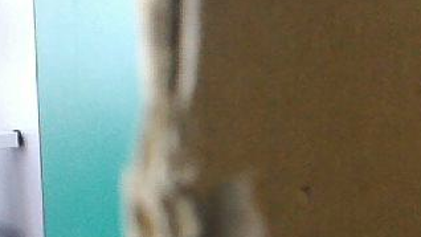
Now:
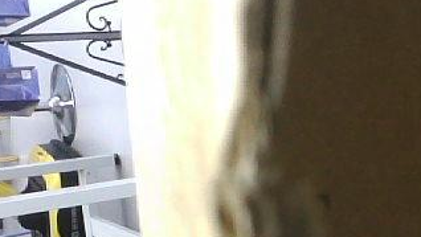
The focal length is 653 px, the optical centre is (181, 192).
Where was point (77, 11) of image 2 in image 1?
out of view
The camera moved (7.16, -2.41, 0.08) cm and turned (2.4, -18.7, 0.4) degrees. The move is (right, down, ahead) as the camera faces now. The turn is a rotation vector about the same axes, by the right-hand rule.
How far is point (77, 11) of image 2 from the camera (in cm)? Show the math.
Same point in image 1: out of view, so can't triangulate
Depth ≈ 361.0 cm
